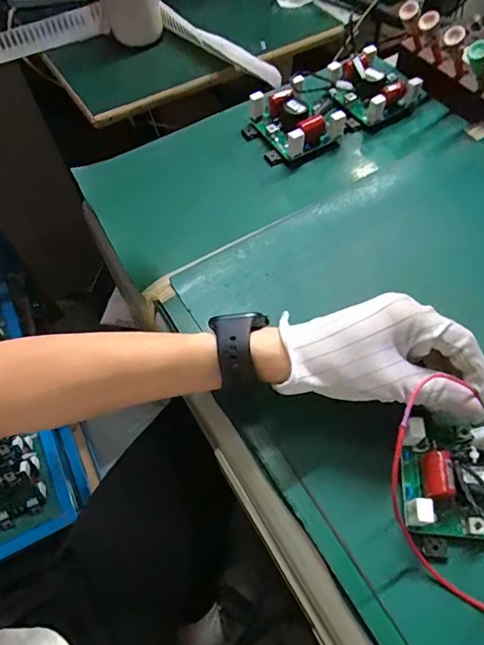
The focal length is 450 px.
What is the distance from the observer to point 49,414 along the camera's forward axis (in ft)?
1.05

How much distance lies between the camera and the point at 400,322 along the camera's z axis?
0.917 ft

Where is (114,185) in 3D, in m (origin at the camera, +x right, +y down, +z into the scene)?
(-0.138, -0.149, 0.492)

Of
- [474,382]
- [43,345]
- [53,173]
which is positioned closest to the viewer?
[474,382]

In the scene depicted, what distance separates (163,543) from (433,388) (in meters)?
0.41

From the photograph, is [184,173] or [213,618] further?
[213,618]

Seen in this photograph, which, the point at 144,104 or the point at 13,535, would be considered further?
the point at 13,535

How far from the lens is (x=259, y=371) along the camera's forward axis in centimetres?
30.3

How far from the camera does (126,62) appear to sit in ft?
2.09

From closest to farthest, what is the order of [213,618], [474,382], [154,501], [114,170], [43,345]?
[474,382] → [43,345] → [114,170] → [154,501] → [213,618]

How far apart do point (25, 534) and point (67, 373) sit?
0.56m

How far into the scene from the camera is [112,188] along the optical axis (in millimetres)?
492

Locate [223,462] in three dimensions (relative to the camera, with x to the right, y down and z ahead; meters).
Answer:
(-0.016, 0.118, 0.383)

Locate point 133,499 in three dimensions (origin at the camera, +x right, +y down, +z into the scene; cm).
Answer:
(-13.2, 21.6, 55.5)

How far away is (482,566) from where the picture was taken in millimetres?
292

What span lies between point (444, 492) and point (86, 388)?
0.24 meters

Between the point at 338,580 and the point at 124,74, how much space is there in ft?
2.22

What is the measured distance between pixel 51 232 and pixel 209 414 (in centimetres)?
72.3

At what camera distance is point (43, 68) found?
0.65 m

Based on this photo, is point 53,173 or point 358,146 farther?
point 53,173

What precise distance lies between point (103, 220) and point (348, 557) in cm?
39.3

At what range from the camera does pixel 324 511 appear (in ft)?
1.03

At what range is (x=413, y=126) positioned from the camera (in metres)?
0.51
